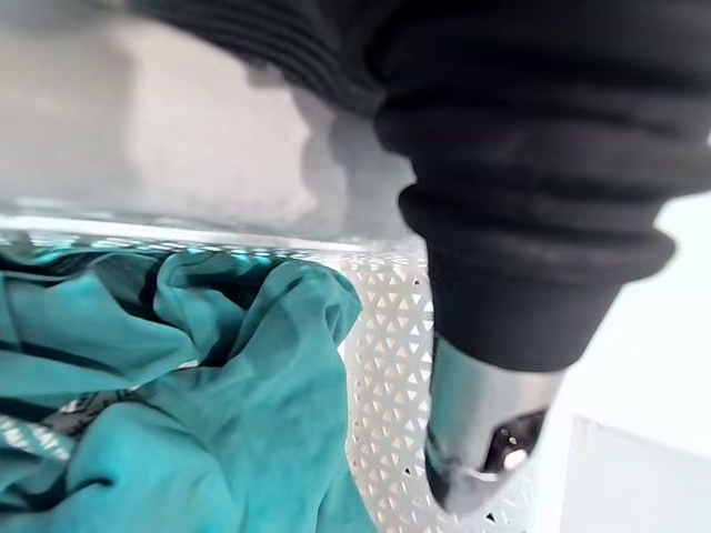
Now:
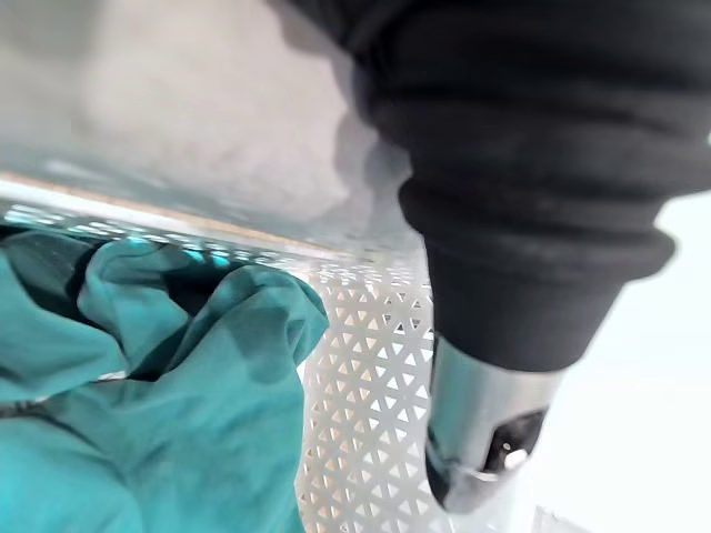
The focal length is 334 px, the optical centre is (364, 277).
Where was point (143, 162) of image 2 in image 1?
[201, 200]
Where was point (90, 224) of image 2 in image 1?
[159, 244]
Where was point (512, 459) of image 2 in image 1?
on the gripper
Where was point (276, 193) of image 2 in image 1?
[305, 209]
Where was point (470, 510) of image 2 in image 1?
on the gripper
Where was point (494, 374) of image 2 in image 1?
on the gripper
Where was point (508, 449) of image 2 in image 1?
on the gripper
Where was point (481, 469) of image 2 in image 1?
on the gripper
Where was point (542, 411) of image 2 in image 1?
on the gripper
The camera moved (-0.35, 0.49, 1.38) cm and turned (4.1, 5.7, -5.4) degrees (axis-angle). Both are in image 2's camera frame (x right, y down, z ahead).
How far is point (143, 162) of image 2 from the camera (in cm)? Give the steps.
Same point in image 1: (201, 200)
Lens distortion: small
Corrected for the turn = (201, 200) rotated by (-4.1, -5.7, 5.4) degrees = (168, 204)
Shift in y = 204 - 162 = 42 px
Pixels from centre = 204 - 277 = -73 px
Depth = (focal length · move down - pixels from centre · move ahead) / shift = (334 · 0.49 - (-73) · 1.38) / 42 = (163.66 - (-100.74)) / 42 = 264.4 / 42 = 6.3 cm
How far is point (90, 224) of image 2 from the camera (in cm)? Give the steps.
Same point in image 1: (159, 244)
Lens distortion: small
Corrected for the turn = (159, 244) rotated by (-4.1, -5.7, 5.4) degrees = (115, 245)
Shift in x = 115 - 90 = 25 px
Pixels from centre = 115 - 364 = -249 px
Depth = (focal length · move right - pixels from centre · move ahead) / shift = (334 · (-0.35) - (-249) · 1.38) / 25 = (-116.9 - (-343.62)) / 25 = 226.72 / 25 = 9.1 cm
